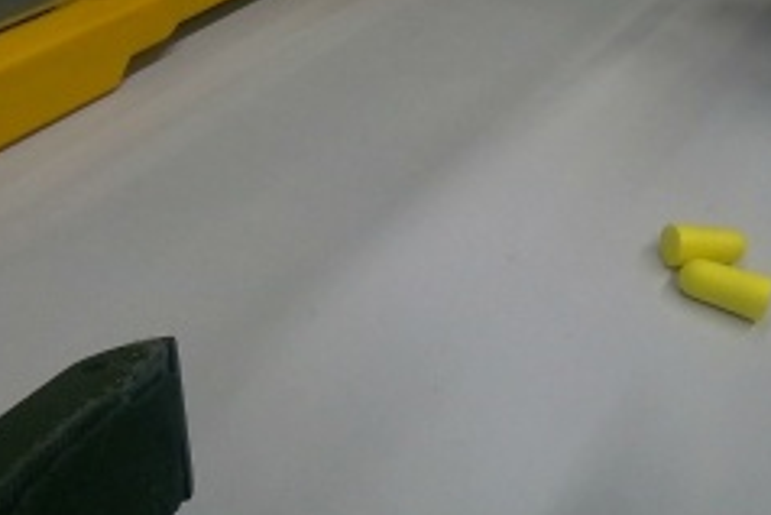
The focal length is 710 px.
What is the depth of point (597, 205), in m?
0.23
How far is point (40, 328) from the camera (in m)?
0.17
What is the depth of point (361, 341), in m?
0.18
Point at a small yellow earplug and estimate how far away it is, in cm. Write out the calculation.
Location: (733, 289)
Edge pixels: (680, 272), (769, 301)
Apparent size = sqrt((769 - 680)^2 + (301 - 272)^2) = 94 px
True size ≈ 2.5 cm
Distance from the camera = focal length * true size / apparent size = 710 * 2.5 / 94 = 18.9 cm
